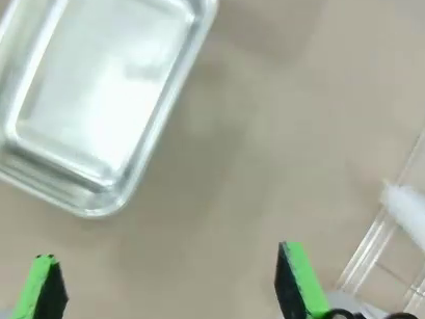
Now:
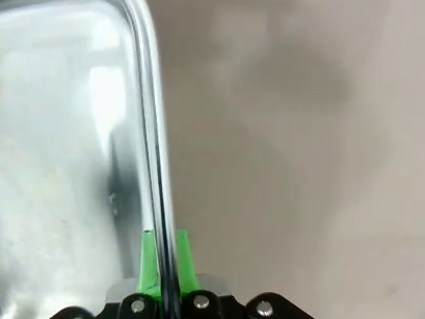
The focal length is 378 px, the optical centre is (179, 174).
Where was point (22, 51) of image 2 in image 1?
[114, 14]
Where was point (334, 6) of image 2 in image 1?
[265, 31]
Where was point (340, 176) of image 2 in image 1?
[255, 115]
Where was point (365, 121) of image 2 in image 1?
[272, 89]
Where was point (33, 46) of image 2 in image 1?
[121, 13]
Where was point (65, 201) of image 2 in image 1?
[110, 93]
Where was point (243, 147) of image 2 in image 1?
[208, 86]
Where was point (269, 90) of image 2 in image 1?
[226, 62]
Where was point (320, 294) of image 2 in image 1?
[237, 192]
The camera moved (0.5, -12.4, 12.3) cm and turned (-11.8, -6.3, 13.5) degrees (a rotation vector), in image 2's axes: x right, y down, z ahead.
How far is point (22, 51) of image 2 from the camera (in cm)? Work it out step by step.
Match in image 1: (114, 14)
Lens distortion: too large to triangulate
Depth ≈ 13.7 cm
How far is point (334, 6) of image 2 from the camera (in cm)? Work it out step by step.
Match in image 1: (265, 31)
Lens distortion: too large to triangulate
Depth ≈ 12.6 cm
